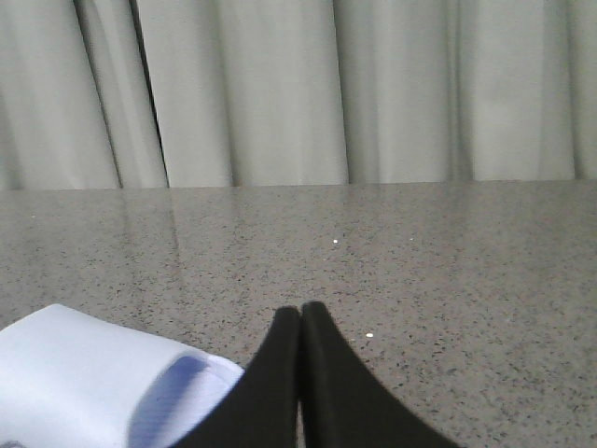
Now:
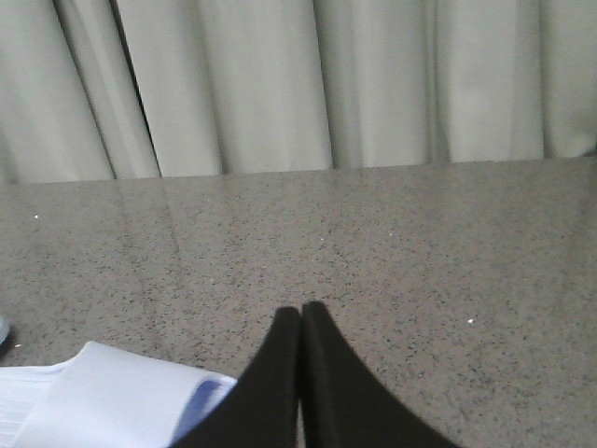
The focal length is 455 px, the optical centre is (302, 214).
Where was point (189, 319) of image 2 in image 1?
[181, 309]
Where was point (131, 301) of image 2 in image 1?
[119, 291]
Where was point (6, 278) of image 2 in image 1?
out of view
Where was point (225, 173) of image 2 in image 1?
[235, 185]
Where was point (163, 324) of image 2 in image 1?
[150, 313]
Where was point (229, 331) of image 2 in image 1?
[224, 322]
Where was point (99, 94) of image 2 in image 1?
[112, 100]
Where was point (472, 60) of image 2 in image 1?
[497, 72]
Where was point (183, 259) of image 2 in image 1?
[181, 255]
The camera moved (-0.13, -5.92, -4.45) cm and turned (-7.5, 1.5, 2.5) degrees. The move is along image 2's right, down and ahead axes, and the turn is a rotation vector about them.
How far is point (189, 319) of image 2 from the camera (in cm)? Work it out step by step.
Same point in image 1: (181, 309)
Lens distortion: small
Without the rotation = (181, 309) rotated by (7.5, -1.5, -2.5) degrees = (174, 254)
Shift in y = 254 - 319 = -65 px
Pixels from centre = 254 - 214 = 40 px
Depth = (focal length * move down - pixels from centre * move ahead) / shift = (455 * (-5.92) - 40 * (-4.45)) / (-65) = (-2693.6 - (-178)) / (-65) = -2515.6 / (-65) = 38.7 cm
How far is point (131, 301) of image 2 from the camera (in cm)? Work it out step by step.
Same point in image 1: (119, 291)
Lens distortion: small
Without the rotation = (119, 291) rotated by (7.5, -1.5, -2.5) degrees = (110, 239)
Shift in y = 239 - 301 = -62 px
Pixels from centre = 239 - 214 = 25 px
Depth = (focal length * move down - pixels from centre * move ahead) / shift = (455 * (-5.92) - 25 * (-4.45)) / (-62) = (-2693.6 - (-111.25)) / (-62) = -2582.35 / (-62) = 41.7 cm
